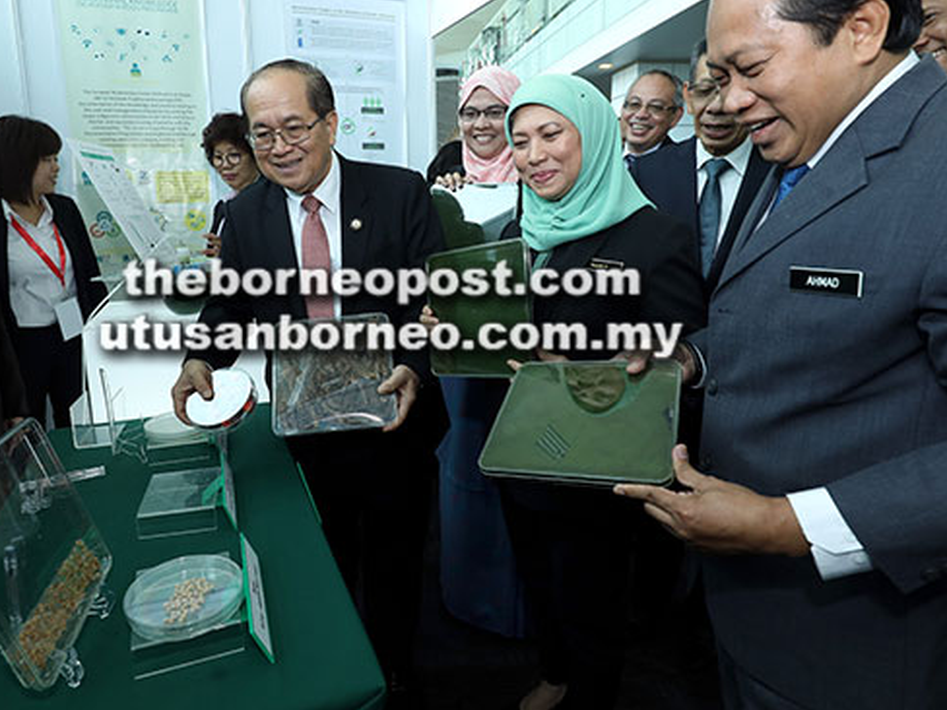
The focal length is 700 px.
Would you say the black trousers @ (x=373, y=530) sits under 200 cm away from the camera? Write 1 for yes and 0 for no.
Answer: 1
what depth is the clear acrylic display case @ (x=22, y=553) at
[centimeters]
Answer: 79.7
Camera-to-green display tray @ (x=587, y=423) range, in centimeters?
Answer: 93.8
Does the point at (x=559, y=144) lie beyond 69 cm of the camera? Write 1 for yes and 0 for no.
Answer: 1
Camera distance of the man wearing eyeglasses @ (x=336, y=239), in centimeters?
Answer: 131.5
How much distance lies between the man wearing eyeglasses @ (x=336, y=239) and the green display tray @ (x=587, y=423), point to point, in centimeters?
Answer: 59.9
